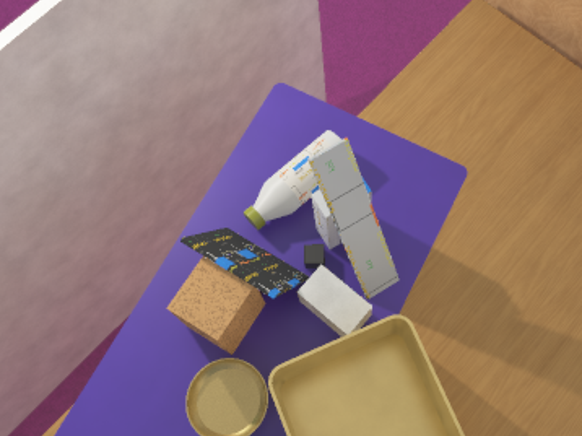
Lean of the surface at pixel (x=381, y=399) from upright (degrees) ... 90°
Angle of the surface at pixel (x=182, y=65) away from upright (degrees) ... 0°
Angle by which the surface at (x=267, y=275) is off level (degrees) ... 63°
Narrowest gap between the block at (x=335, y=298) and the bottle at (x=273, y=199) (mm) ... 84 mm
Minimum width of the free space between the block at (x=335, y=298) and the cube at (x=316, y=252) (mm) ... 8 mm
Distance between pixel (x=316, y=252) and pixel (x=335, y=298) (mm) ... 72 mm
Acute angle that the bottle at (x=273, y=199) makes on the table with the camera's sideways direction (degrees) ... 41°
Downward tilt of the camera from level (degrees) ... 71°
